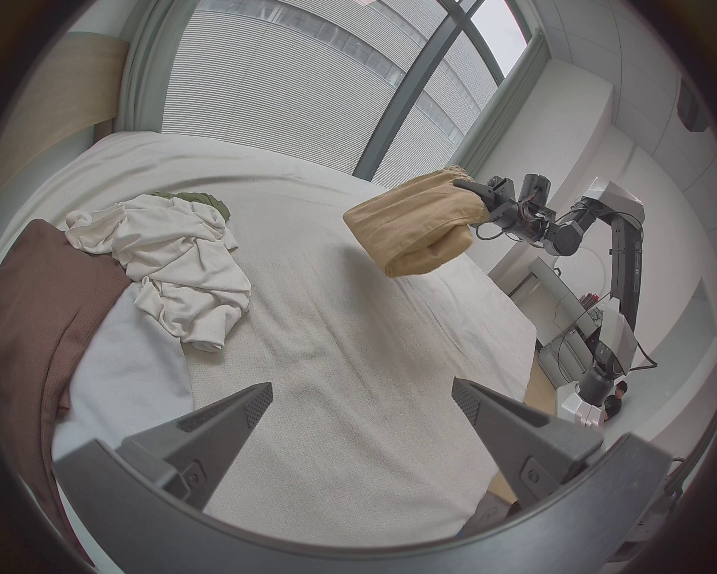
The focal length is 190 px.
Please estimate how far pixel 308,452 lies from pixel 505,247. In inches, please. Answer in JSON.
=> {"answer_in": 82.9}
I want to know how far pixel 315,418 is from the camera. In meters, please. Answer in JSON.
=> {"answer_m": 0.176}
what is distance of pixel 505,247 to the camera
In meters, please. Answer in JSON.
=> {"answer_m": 1.552}
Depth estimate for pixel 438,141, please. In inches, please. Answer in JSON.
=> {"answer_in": 51.9}
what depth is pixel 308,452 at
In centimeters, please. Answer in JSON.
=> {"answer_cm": 14.7}
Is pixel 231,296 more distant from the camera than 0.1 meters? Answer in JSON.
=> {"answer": true}
